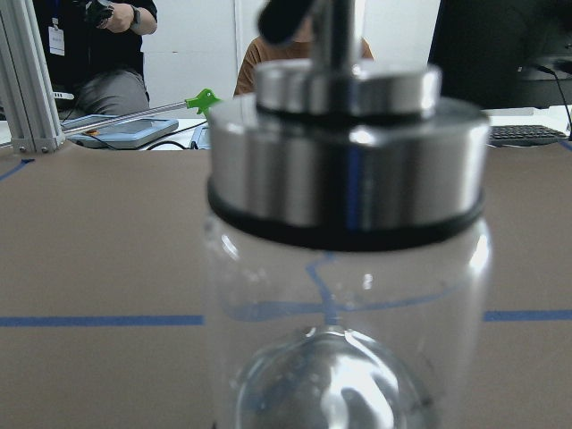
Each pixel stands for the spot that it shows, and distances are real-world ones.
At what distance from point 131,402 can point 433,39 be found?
68.2cm

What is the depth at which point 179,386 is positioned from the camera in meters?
0.232

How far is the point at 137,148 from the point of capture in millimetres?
999

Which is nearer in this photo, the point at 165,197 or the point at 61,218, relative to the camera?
the point at 61,218

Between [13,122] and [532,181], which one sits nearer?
[532,181]

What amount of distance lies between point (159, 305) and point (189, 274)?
0.134 feet

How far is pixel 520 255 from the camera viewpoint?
0.358 metres

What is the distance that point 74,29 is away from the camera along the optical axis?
1.419 meters

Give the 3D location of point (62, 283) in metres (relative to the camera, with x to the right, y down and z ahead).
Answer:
(-0.176, 0.055, 0.322)

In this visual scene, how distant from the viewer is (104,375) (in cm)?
23.9

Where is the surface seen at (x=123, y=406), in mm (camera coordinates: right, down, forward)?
(-87, 103, 220)

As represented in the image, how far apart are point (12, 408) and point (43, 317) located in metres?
0.078

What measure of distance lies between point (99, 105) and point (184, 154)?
3.075ft

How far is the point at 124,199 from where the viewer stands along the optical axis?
1.547 ft

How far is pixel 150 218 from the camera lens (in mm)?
426

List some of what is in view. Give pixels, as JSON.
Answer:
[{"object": "bottle", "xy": [344, 268]}]

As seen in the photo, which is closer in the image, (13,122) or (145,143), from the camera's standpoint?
(13,122)

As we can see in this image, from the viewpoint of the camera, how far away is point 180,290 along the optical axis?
1.028ft
